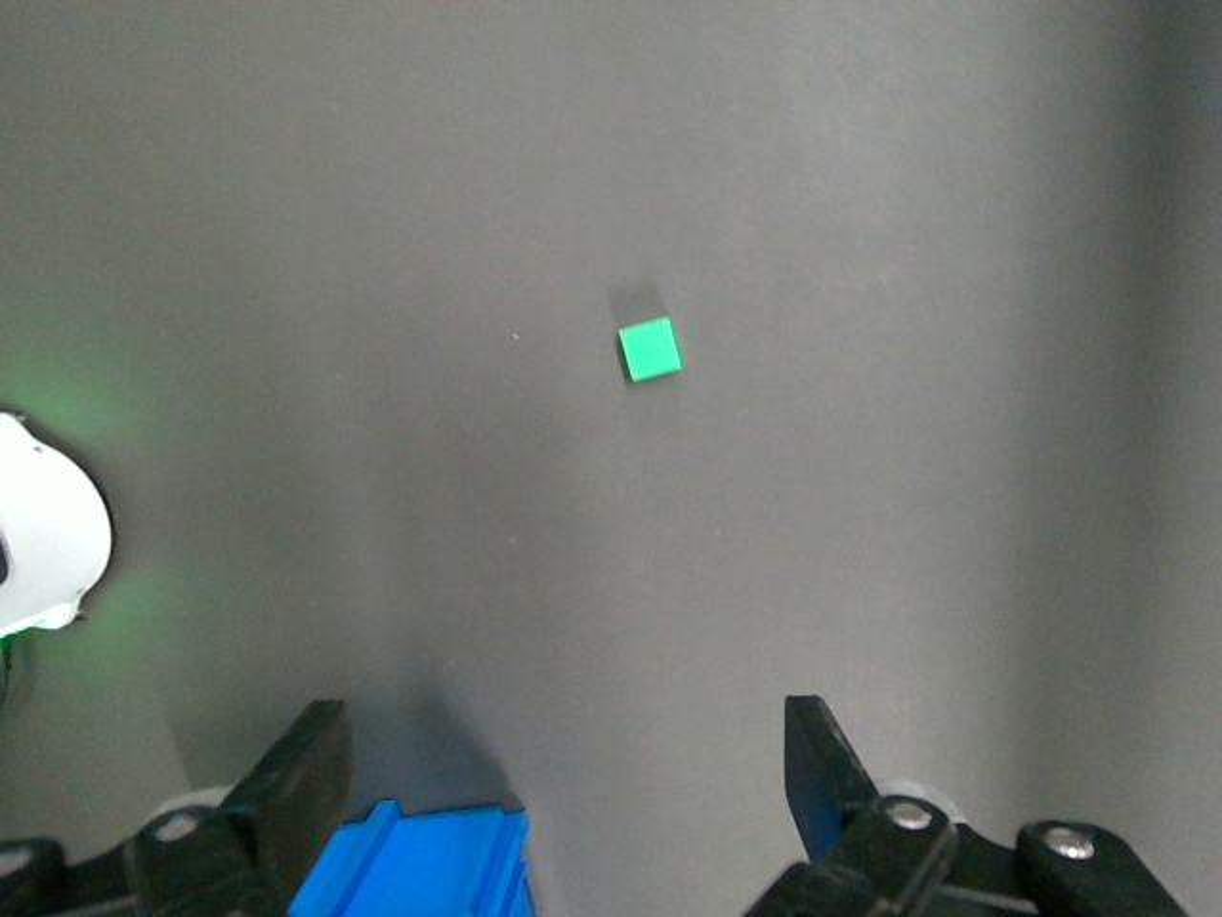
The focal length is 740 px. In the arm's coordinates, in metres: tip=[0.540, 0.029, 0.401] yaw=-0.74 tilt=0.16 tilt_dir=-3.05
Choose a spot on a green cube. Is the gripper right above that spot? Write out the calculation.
Green cube: pixel (652, 348)
Where the gripper would land: (660, 439)
Gap right in the picture ≈ -0.004 m
Gap up in the picture ≈ 0.071 m
Picture right, in the arm's axes = (cos(yaw), sin(yaw)) = (cos(-0.74), sin(-0.74)) = (0.738, -0.674)
Picture up, in the arm's axes = (-sin(yaw), cos(yaw)) = (0.674, 0.738)
Move = gap right × picture right + gap up × picture up = -0.004 × (0.738, -0.674) + 0.071 × (0.674, 0.738) = (0.045, 0.055) m
Target = tip + move = (0.540, 0.029) + (0.045, 0.055) = (0.585, 0.084) m
Distance to move = √(0.045² + 0.055²) = 0.071 m
Lined up (within 0.02 m)? 0.071 ≥ 0.02, so no
